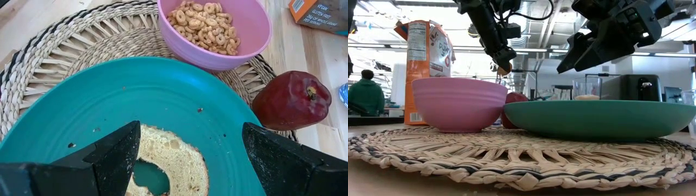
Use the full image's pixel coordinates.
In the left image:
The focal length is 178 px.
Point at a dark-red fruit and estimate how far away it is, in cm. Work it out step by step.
Position in the image: (291, 101)
Endpoints: (274, 78), (309, 125)
Span in the image = √((309 - 274)² + (125 - 78)²) = 59 px
Actual span ≈ 6.2 cm
Depth = focal length × actual span / span in the image = 178 × 6.2 / 59 = 18.7 cm
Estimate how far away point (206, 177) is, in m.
0.162
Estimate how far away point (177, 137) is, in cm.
18.2
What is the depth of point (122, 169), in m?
0.080
